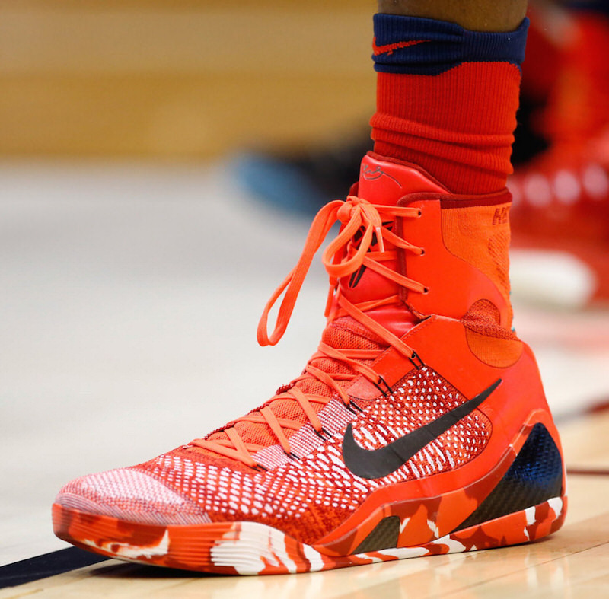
**Question:** Distance, the shoe tongue near <385, 194> to the shoe toe box near <129, 498>?
1. 22 in
2. 10 in
**Answer:** 2. 10 in

**Question:** how long is the thing, the flyknit woven upper near <304, 476>
1. 15 in
2. 11 in
3. 21 in
**Answer:** 2. 11 in

**Question:** camera to the shoe tongue distance pls
1. 23 in
2. 43 in
**Answer:** 2. 43 in

**Question:** Measure the navy blue sock cuff near <441, 45> for me, longest side.
1. 6 in
2. 3 in
3. 4 in
4. 2 in
**Answer:** 3. 4 in

